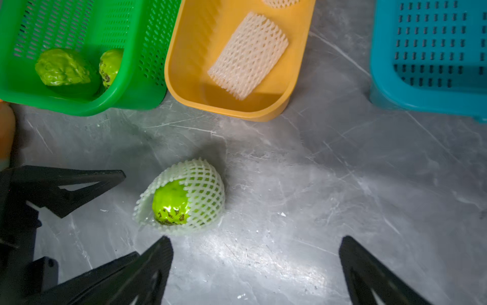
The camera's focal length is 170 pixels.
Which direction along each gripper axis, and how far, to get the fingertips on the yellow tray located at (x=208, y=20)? left: 6.6 centimetres, up: 13.3 centimetres, forward: 24.3 centimetres
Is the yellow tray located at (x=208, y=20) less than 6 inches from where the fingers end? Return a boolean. false
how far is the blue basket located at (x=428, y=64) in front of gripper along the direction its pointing about 15.8 centimetres
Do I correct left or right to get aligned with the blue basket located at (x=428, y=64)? right
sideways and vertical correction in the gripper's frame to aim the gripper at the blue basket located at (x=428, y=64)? right: 20.6 centimetres, up: 8.1 centimetres
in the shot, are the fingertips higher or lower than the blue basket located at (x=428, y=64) lower
